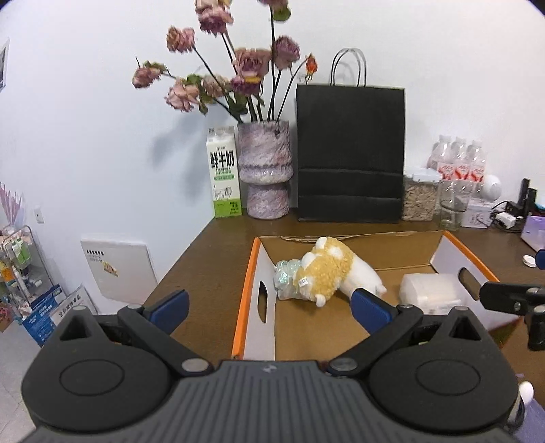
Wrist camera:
Input: How far do you reckon the black paper bag near (351, 130) is from the white lid near (419, 174)?
[A] 20.1 centimeters [B] 34.0 centimeters
Output: [A] 20.1 centimeters
Input: Could you tell me how long the milk carton near (222, 163) is in the real world?
[A] 15.7 centimeters [B] 23.6 centimeters
Output: [B] 23.6 centimeters
Input: Pick the nearer of the milk carton near (222, 163) and the black paper bag near (351, 130).
[A] the milk carton [B] the black paper bag
Output: [B] the black paper bag
Input: Please determine how far apart the milk carton near (222, 163) and the cardboard box near (288, 330) are.
[A] 90.6 centimeters [B] 45.1 centimeters
Output: [B] 45.1 centimeters
